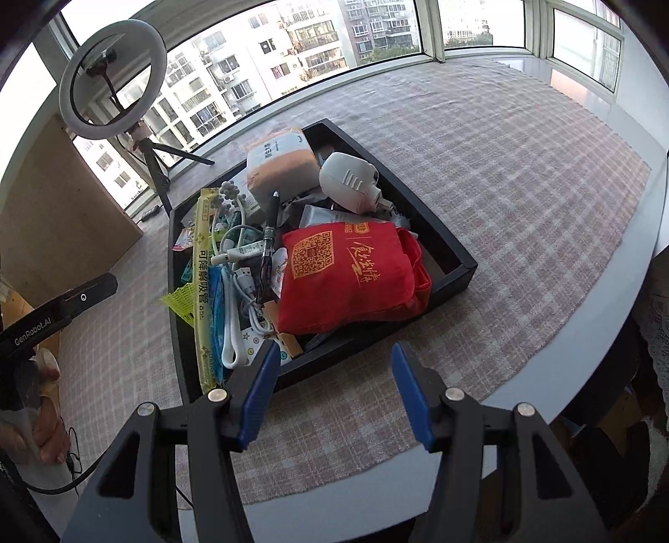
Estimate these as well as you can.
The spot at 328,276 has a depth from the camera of 190 millimeters.
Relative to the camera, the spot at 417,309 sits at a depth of 184 millimeters.
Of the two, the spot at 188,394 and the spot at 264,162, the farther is the spot at 264,162.
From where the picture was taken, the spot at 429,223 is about 236 millimeters away.
